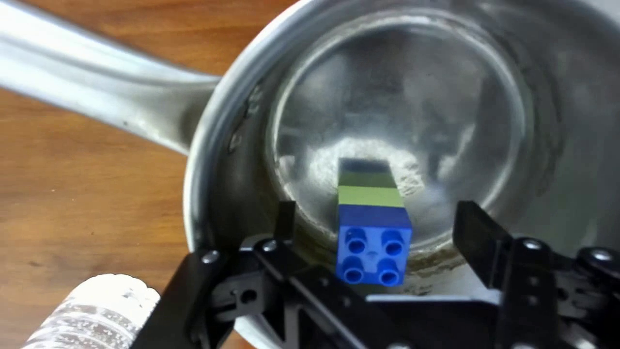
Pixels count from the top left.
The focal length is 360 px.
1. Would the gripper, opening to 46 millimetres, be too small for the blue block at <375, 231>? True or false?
False
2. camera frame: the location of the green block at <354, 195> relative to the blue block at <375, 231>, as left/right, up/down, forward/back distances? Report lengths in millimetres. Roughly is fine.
Left 6 millimetres / up 13 millimetres / forward 26 millimetres
